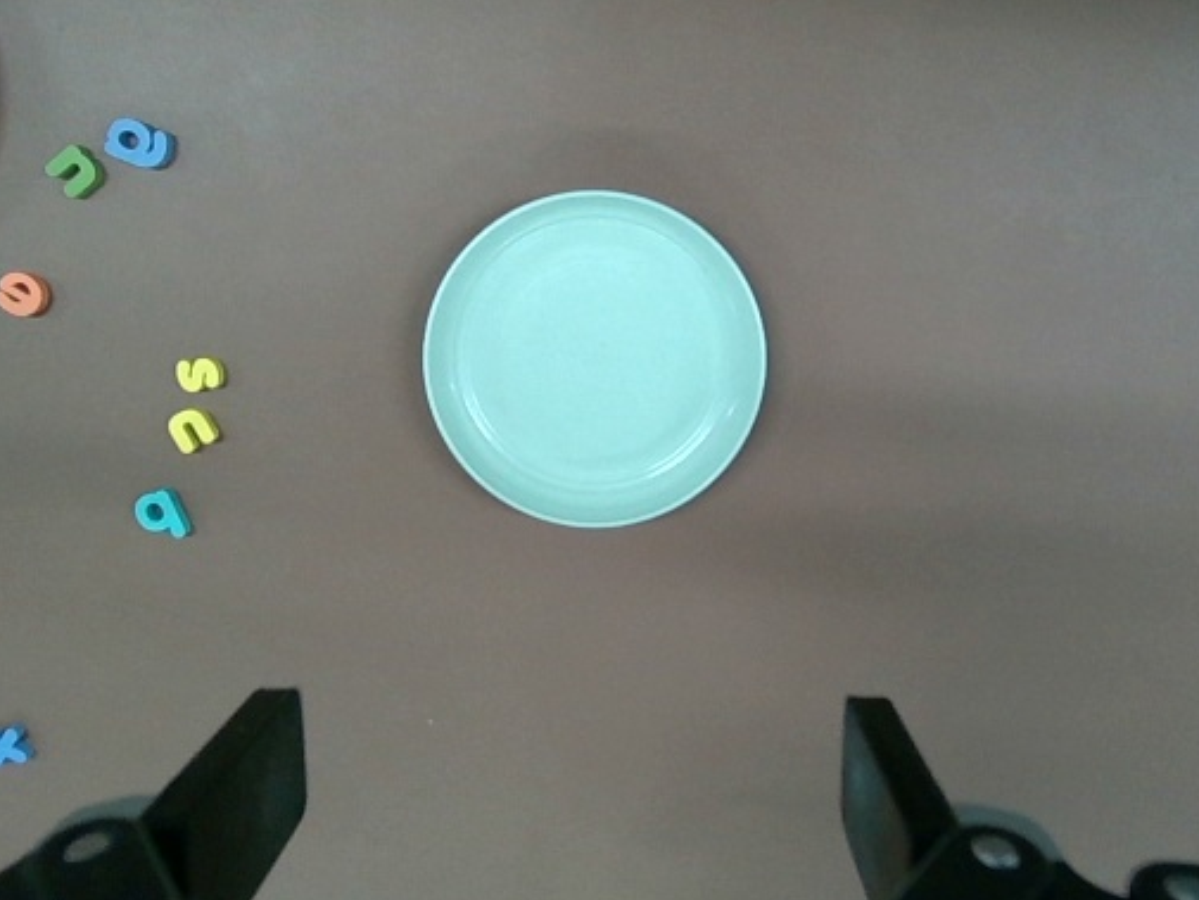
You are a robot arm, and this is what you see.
How wide is the green plate at column 594, row 362 from the gripper's point of view? -> The estimated width of the green plate at column 594, row 362 is 20.1 centimetres.
